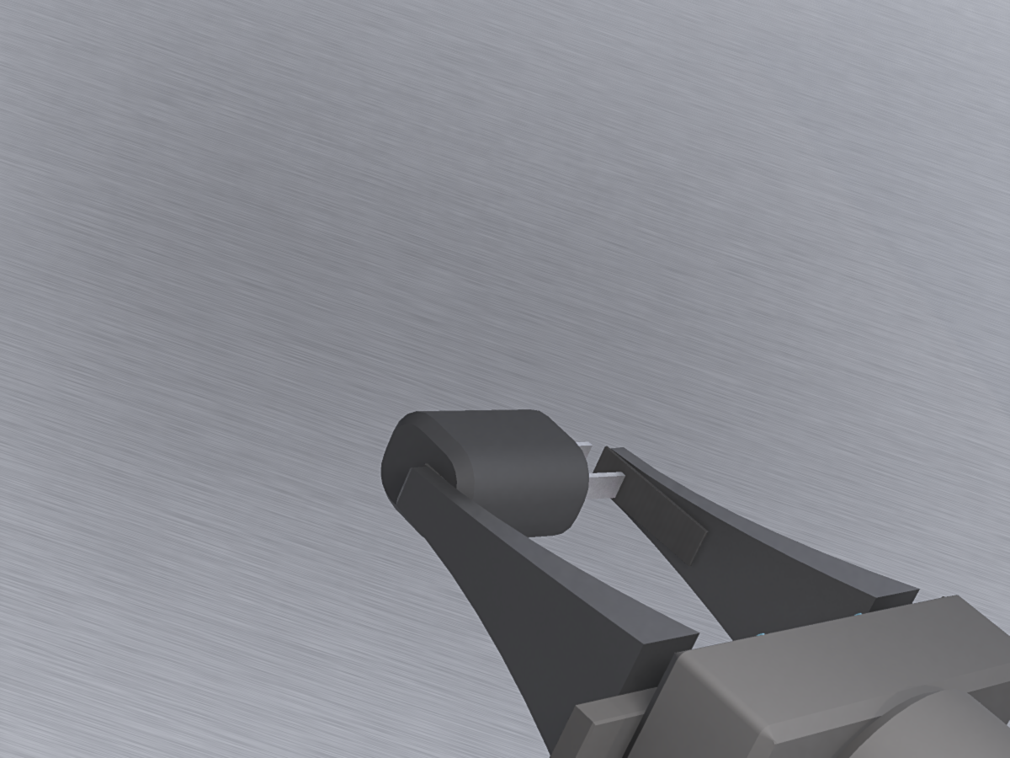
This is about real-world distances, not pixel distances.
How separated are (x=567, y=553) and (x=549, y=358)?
16.5 cm

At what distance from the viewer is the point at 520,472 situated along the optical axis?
49.1cm

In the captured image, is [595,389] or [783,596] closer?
[783,596]

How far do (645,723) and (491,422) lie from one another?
3.92 inches

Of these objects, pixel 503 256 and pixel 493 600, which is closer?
pixel 493 600

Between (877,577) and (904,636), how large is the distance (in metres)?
0.038

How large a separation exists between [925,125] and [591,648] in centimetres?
123.8

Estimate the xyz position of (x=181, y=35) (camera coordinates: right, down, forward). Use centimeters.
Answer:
(-20.2, -21.4, 140.1)

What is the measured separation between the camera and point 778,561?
498mm

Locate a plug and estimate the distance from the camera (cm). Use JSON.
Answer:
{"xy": [500, 465], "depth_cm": 48.7}

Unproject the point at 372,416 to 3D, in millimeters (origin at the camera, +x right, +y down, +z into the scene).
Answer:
(-67, 19, 1142)

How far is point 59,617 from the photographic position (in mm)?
961

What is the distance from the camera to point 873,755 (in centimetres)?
42.2

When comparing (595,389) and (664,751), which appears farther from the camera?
(595,389)

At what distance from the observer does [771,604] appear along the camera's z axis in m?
0.500

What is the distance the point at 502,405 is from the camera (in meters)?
1.183

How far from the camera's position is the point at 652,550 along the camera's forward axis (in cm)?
112.1

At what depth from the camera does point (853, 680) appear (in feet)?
1.421
